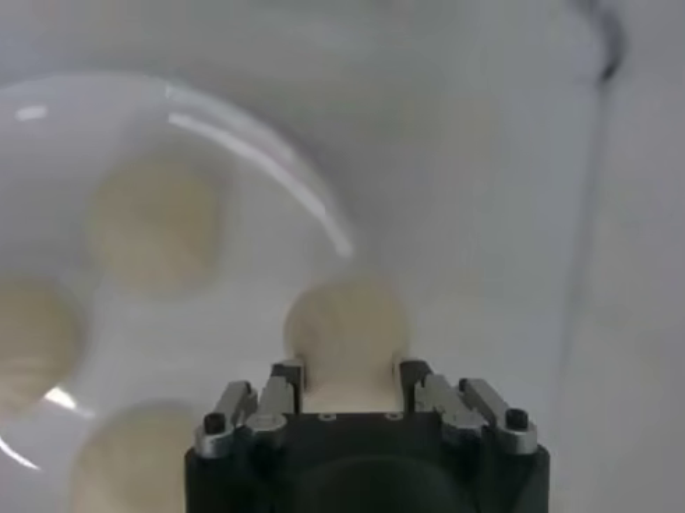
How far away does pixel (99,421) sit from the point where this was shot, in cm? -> 25.8 cm
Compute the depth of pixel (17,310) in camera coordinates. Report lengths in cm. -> 24.4 cm
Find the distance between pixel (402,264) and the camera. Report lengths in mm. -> 276 mm
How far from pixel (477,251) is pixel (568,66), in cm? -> 13.3 cm
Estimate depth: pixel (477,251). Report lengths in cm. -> 28.9 cm
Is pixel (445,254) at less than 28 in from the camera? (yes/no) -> Yes
